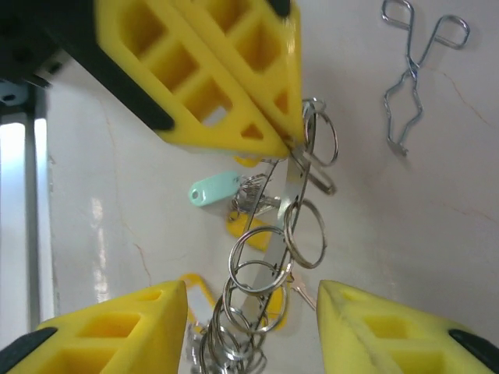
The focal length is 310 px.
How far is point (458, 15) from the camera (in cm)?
36.4
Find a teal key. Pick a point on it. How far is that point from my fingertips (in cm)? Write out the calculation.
Where the fingertips would meet: pixel (252, 296), depth ≈ 9.4 cm
Teal key: pixel (219, 187), depth ≈ 25.7 cm
Ahead = object depth - fingertip depth = 25.7 - 9.4 = 16.3 cm
Right of the fingertips ≈ -2.5 cm
Down from the fingertips ≈ -3.3 cm
Straight-line distance = sqrt(ahead^2 + right^2 + down^2) = sqrt(16.3^2 + (-2.5)^2 + (-3.3)^2) = 16.8 cm
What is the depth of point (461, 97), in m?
0.320
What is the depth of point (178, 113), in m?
0.080
